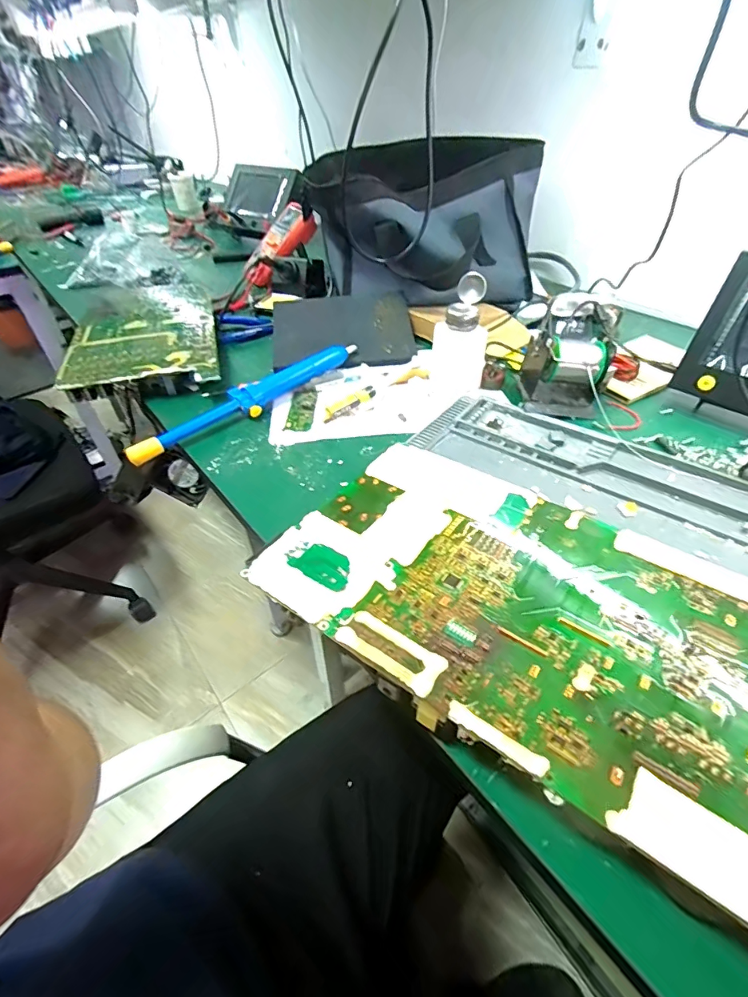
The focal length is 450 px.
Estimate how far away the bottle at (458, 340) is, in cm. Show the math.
Edges: (466, 273), (454, 393)
Physical size ≈ 15.2 cm
Apparent size = √((466 - 454)² + (393 - 273)²) = 121 px
Distance from the camera = focal length · physical size / apparent size = 450 · 15.2 / 121 = 56.5 cm
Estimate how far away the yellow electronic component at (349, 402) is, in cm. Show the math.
Edges: (323, 418), (375, 390)
Physical size ≈ 7.3 cm
Apparent size = √((375 - 323)² + (418 - 390)²) = 59 px
Distance from the camera = focal length · physical size / apparent size = 450 · 7.3 / 59 = 55.7 cm
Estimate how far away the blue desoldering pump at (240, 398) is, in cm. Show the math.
Edges: (124, 453), (356, 350)
Physical size ≈ 31.6 cm
Apparent size = √((356 - 124)² + (453 - 350)²) = 254 px
Distance from the camera = focal length · physical size / apparent size = 450 · 31.6 / 254 = 56.0 cm
